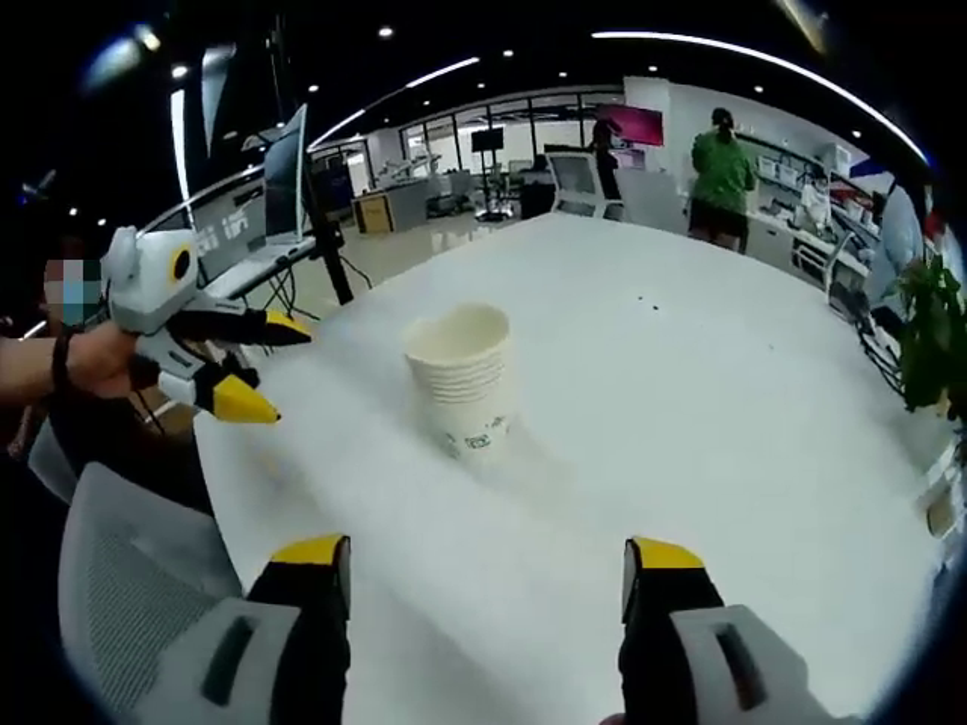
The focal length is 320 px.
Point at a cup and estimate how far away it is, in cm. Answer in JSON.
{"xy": [451, 366], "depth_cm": 18.4}
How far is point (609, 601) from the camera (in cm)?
16.2
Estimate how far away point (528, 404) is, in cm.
31.2
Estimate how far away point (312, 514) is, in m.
0.236
